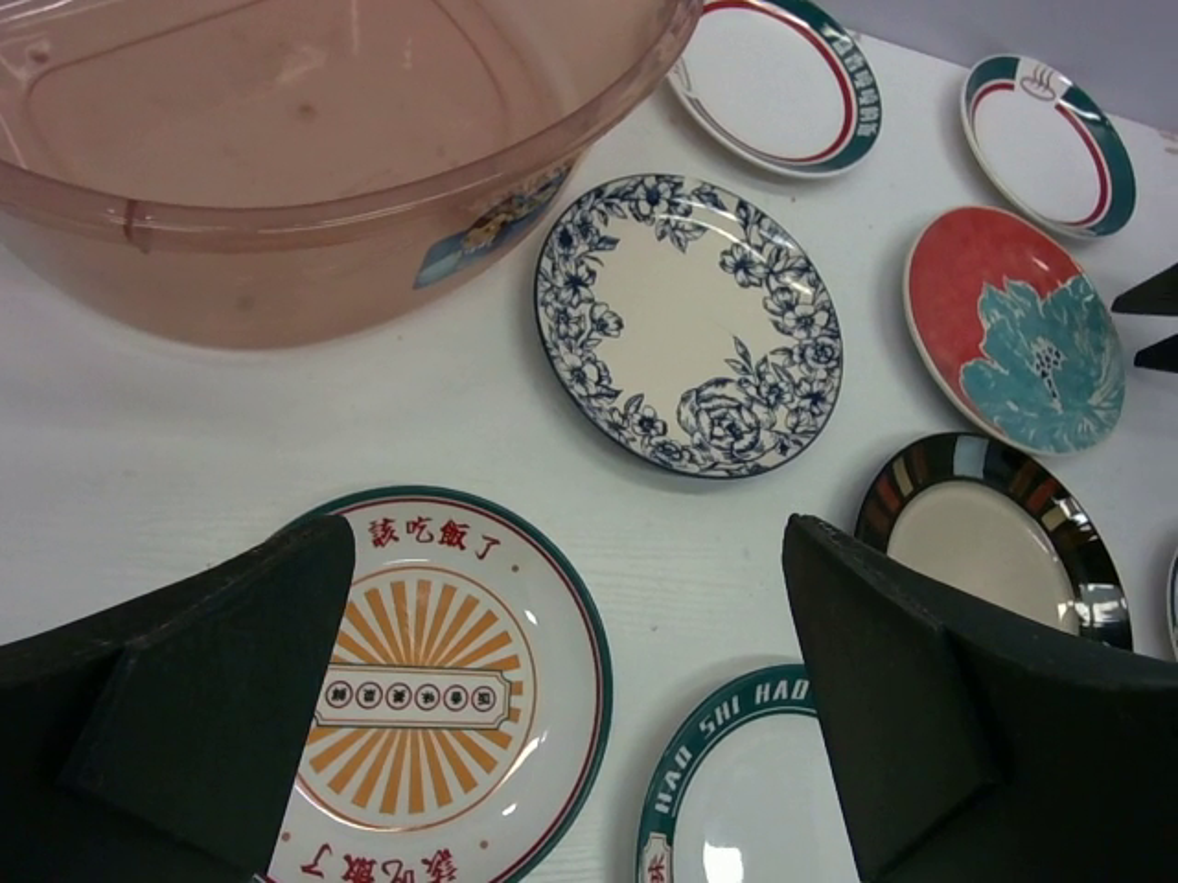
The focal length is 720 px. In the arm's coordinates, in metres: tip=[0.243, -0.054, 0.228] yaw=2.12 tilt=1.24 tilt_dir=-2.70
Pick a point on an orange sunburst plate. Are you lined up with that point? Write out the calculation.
Orange sunburst plate: at (415, 690)
Where the gripper would land if lowered straight down: (443, 631)
Error right in the image ~ -0.013 m
Error up in the image ~ -0.029 m
Image right, in the arm's axes = (cos(yaw), sin(yaw)) = (cos(2.12), sin(2.12)) = (-0.522, 0.853)
Image up, in the arm's axes = (-sin(yaw), cos(yaw)) = (-0.853, -0.522)
Move = error right * image right + error up * image up = -0.013 * (-0.522, 0.853) + (-0.029) * (-0.853, -0.522) = (0.032, 0.004) m
Goal = tip + move = (0.243, -0.054) + (0.032, 0.004) = (0.275, -0.050) m
Distance to move = sqrt(0.032**2 + 0.004**2) = 0.032 m
Lined up (within 0.02 m)? 0.032 >= 0.02, so no
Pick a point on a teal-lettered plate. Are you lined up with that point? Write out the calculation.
Teal-lettered plate: at (772, 791)
Where the gripper would land if lowered straight down: (443, 631)
Error right in the image ~ 0.185 m
Error up in the image ~ -0.081 m
Image right, in the arm's axes = (cos(yaw), sin(yaw)) = (cos(2.12), sin(2.12)) = (-0.522, 0.853)
Image up, in the arm's axes = (-sin(yaw), cos(yaw)) = (-0.853, -0.522)
Move = error right * image right + error up * image up = 0.185 * (-0.522, 0.853) + (-0.081) * (-0.853, -0.522) = (-0.027, 0.200) m
Goal = tip + move = (0.243, -0.054) + (-0.027, 0.200) = (0.216, 0.146) m
Distance to move = sqrt((-0.027)**2 + 0.200**2) = 0.202 m
Lined up (within 0.02 m)? 0.202 >= 0.02, so no
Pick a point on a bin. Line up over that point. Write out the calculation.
Bin: at (275, 166)
Where the gripper would land if lowered straight down: (443, 631)
Error right in the image ~ -0.118 m
Error up in the image ~ 0.265 m
Image right, in the arm's axes = (cos(yaw), sin(yaw)) = (cos(2.12), sin(2.12)) = (-0.522, 0.853)
Image up, in the arm's axes = (-sin(yaw), cos(yaw)) = (-0.853, -0.522)
Move = error right * image right + error up * image up = -0.118 * (-0.522, 0.853) + 0.265 * (-0.853, -0.522) = (-0.164, -0.239) m
Goal = tip + move = (0.243, -0.054) + (-0.164, -0.239) = (0.079, -0.293) m
Distance to move = sqrt((-0.164)**2 + (-0.239)**2) = 0.290 m
Lined up to begin with (within 0.02 m)? 0.290 >= 0.02, so no
